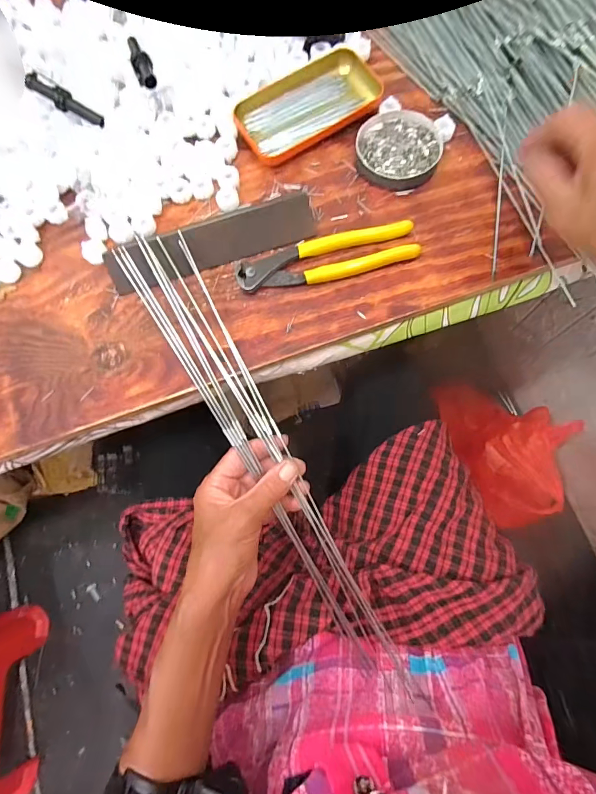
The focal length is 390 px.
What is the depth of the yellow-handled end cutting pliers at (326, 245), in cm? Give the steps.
Opposite edges: (238, 284), (418, 245)
True size parallel to the image plane: about 17.0 cm
Size in the image = sqrt((418 - 238)^2 + (284 - 245)^2) = 184 px
Depth = focal length * true size / size in the image = 390 * 17.0 / 184 = 36.0 cm
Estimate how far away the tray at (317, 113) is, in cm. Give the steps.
Opposite edges: (243, 140), (371, 69)
True size parallel to the image plane: about 14.8 cm
Size in the image = sqrt((371 - 243)^2 + (140 - 69)^2) = 146 px
Depth = focal length * true size / size in the image = 390 * 14.8 / 146 = 39.5 cm
